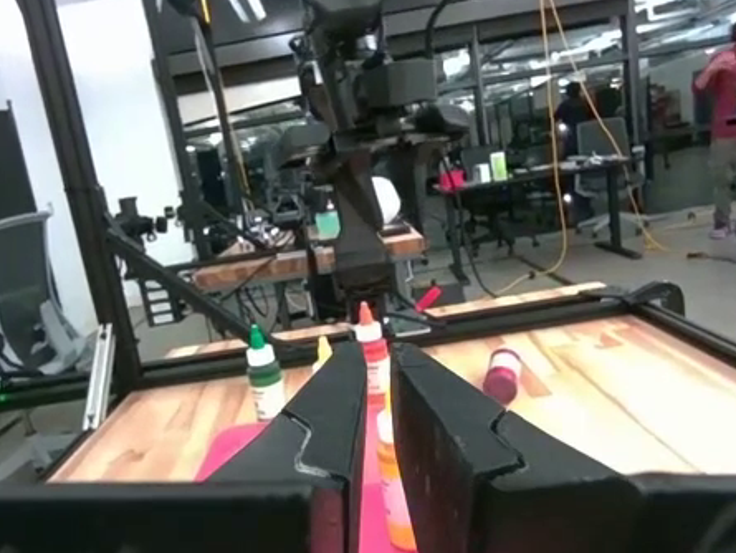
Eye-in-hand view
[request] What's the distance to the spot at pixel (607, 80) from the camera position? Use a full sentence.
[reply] The distance between the lens and the spot at pixel (607, 80) is 4902 mm.
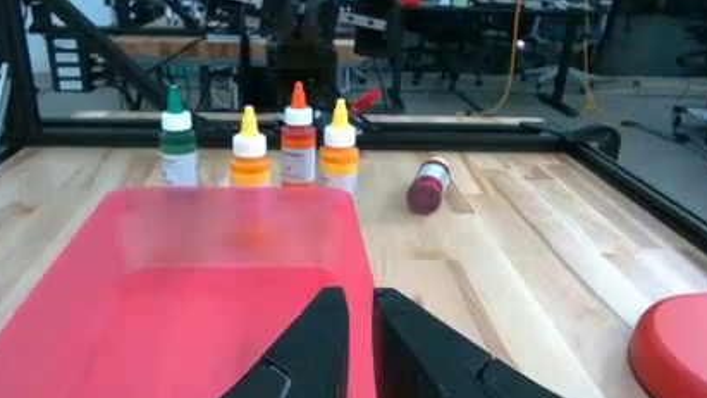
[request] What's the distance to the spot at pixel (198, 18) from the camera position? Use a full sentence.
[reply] The distance between the lens and the spot at pixel (198, 18) is 1907 mm.
